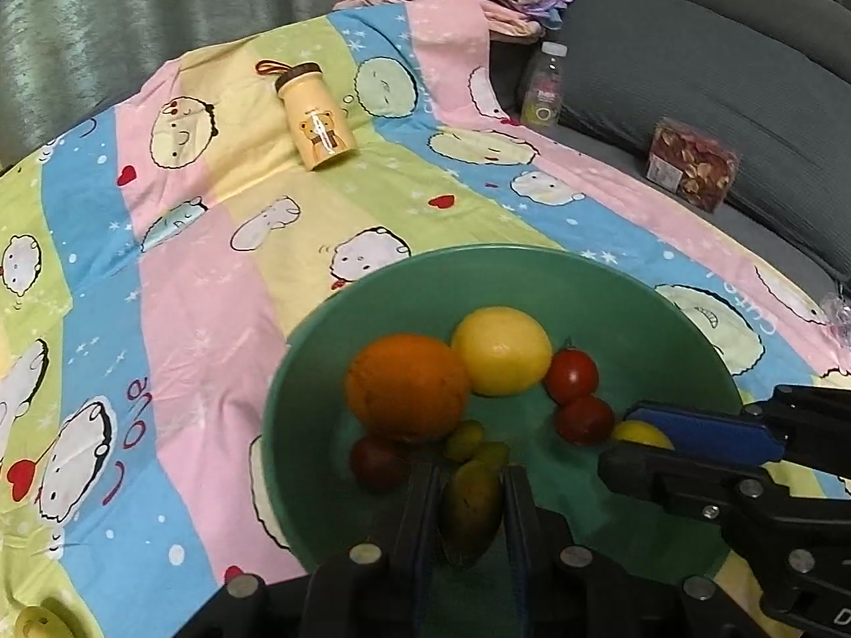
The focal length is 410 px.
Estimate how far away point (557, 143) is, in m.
0.554
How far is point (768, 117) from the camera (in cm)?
38.9
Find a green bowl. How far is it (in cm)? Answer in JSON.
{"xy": [648, 351], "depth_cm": 21.2}
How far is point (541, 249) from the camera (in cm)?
22.0
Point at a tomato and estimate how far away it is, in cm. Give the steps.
Pixel: (571, 378)
Edge pixels: (544, 384), (594, 364)
Size in the image = sqrt((594 - 544)^2 + (384 - 364)^2) = 54 px
Actual size ≈ 3.2 cm
Distance from the camera = focal length * actual size / size in the image = 410 * 3.2 / 54 = 24.3 cm
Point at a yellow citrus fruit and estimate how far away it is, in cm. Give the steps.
Pixel: (505, 351)
Edge pixels: (483, 308), (523, 390)
Size in the image = sqrt((523 - 483)^2 + (390 - 308)^2) = 91 px
Actual size ≈ 5.1 cm
Distance from the camera = focal length * actual size / size in the image = 410 * 5.1 / 91 = 23.0 cm
